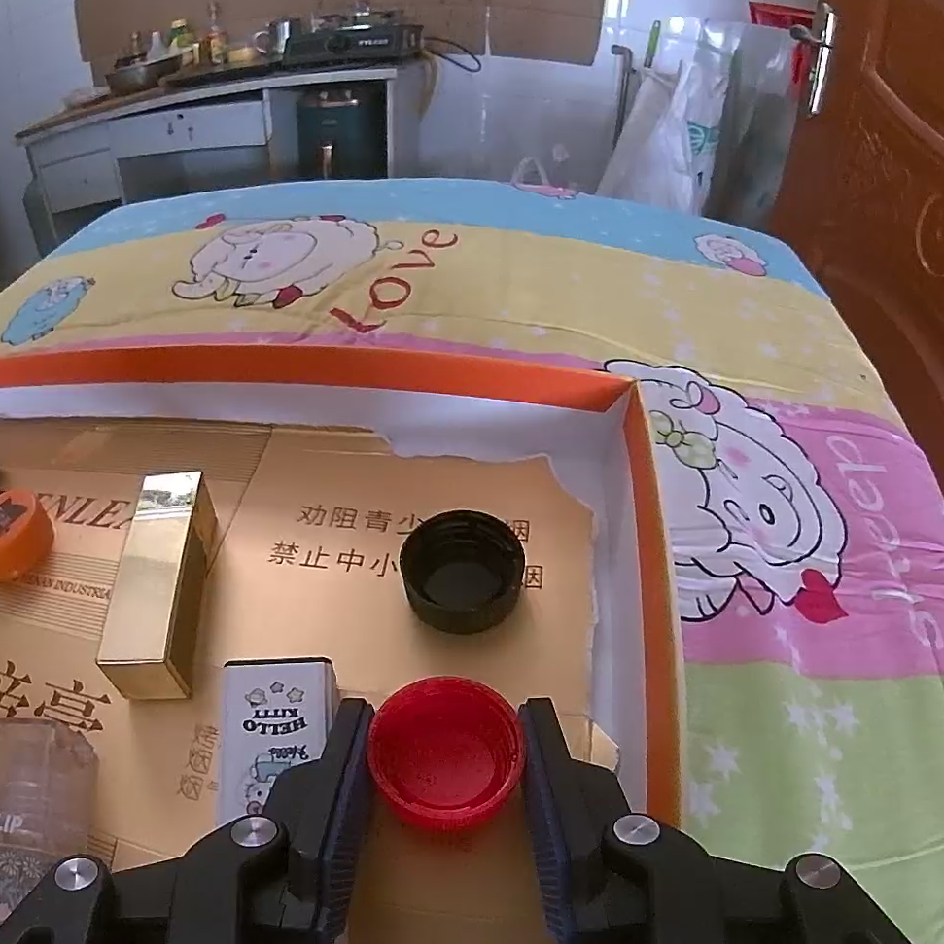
Q1. Quick one: in the image, is the gold box at x=157, y=591 right of the black cap at x=464, y=560 or left of it?
[a] left
[b] right
A1. a

Q2. Starting from the gold box at x=157, y=591, which way in the image do you go to reach the cartoon sheep cloth at x=264, y=262: up or down?
[a] up
[b] down
A2. a

Q3. Choose farther or closer: relative to the camera, which way must the cartoon sheep cloth at x=264, y=262 move to reach the black cap at x=464, y=560?
[a] closer
[b] farther
A3. a

Q4. The black cap at x=464, y=560 narrower than 5.1 cm?
[a] No
[b] Yes
A4. b

Q5. which way does the cartoon sheep cloth at x=264, y=262 need to move to get to the black cap at x=464, y=560? left or right?
[a] left
[b] right
A5. b

